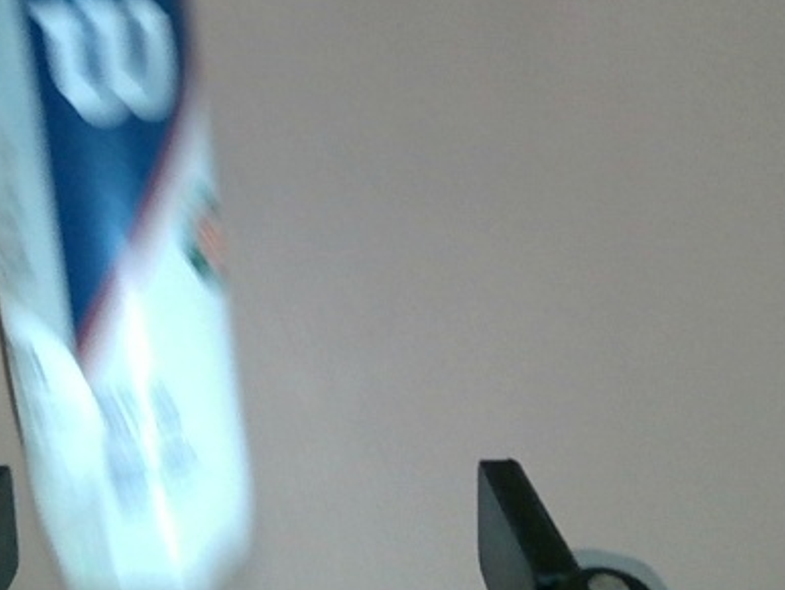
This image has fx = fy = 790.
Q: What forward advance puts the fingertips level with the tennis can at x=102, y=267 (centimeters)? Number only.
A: 8.2
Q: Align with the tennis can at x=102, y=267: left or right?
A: left
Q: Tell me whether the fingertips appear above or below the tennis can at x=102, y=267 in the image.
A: below
